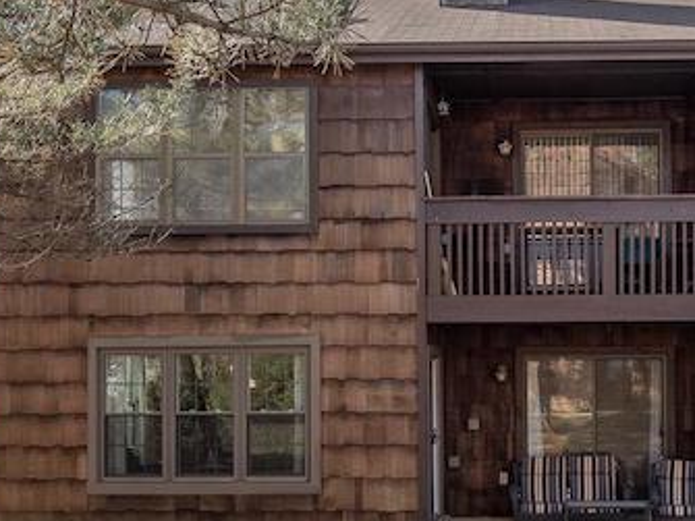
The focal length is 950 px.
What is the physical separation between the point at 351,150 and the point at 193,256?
5.79ft

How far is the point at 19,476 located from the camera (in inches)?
368

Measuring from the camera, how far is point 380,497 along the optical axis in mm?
8726

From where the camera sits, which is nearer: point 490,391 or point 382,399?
point 382,399

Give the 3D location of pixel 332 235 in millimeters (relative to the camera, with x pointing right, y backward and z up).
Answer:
(-93, -8976, 219)

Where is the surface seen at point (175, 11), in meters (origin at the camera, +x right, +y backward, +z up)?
(-0.76, -4.65, 1.14)

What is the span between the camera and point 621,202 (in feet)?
28.4

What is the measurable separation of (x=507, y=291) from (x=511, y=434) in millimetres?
1822

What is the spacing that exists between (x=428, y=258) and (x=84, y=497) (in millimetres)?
3884

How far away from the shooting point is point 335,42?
4.84m

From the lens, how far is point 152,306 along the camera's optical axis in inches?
363

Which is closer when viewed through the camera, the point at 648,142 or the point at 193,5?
the point at 193,5

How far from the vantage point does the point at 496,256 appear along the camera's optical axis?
9.18 meters

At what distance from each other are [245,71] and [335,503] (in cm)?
405

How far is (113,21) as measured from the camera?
5.16 metres

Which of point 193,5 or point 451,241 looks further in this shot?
point 451,241

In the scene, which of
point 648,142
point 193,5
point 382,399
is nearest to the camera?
point 193,5

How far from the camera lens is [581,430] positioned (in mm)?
10184

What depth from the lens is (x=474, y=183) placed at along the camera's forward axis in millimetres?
10600

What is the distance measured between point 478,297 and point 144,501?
364 centimetres

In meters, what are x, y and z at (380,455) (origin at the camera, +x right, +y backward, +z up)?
(0.33, -8.75, -1.81)

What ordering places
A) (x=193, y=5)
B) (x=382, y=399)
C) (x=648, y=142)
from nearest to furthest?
1. (x=193, y=5)
2. (x=382, y=399)
3. (x=648, y=142)

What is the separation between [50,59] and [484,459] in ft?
22.0
